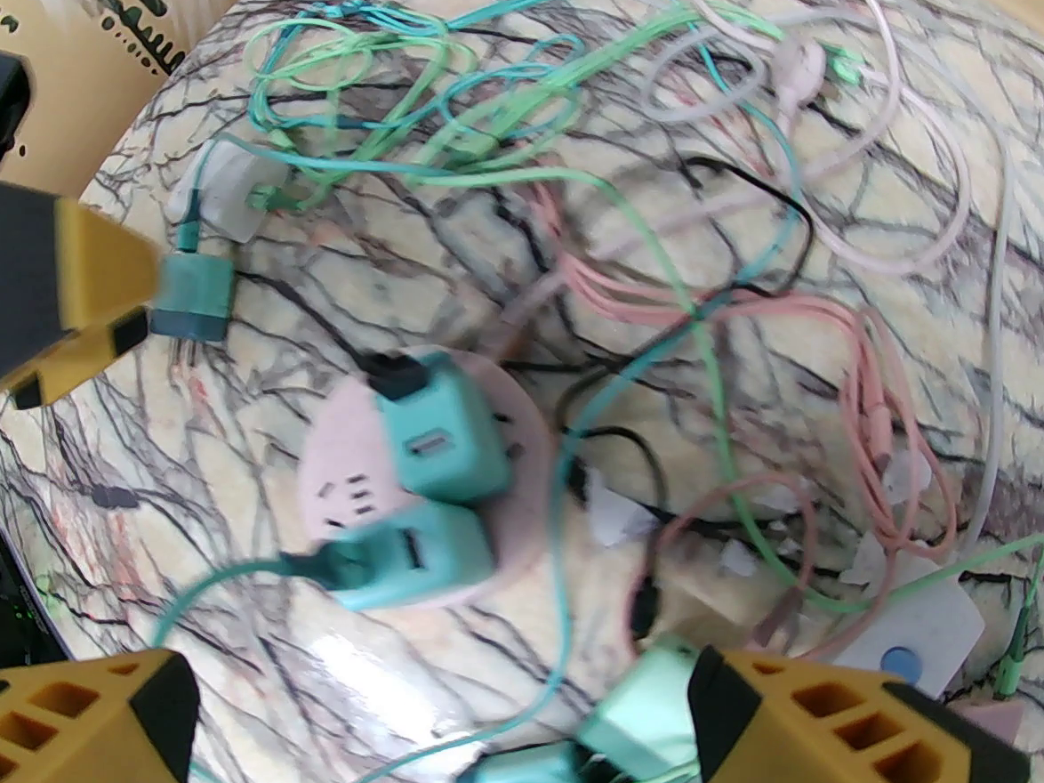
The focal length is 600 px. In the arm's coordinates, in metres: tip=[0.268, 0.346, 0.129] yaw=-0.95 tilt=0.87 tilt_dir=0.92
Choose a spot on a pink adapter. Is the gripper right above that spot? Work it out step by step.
Pink adapter: at (349, 484)
Spot straight below the gripper: (573, 597)
Error right in the picture: about -0.080 m
Error up in the picture: about 0.045 m
Picture right, in the arm's axes = (cos(yaw), sin(yaw)) = (cos(-0.95), sin(-0.95)) = (0.582, -0.813)
Picture up, in the arm's axes = (-sin(yaw), cos(yaw)) = (0.813, 0.582)
Move = error right * picture right + error up * picture up = -0.080 * (0.582, -0.813) + 0.045 * (0.813, 0.582) = (-0.010, 0.091) m
Target = tip + move = (0.268, 0.346) + (-0.010, 0.091) = (0.258, 0.437) m
Length of the move = sqrt((-0.010)^2 + 0.091^2) = 0.092 m
Lined up (within 0.02 m)? 0.092 >= 0.02, so no
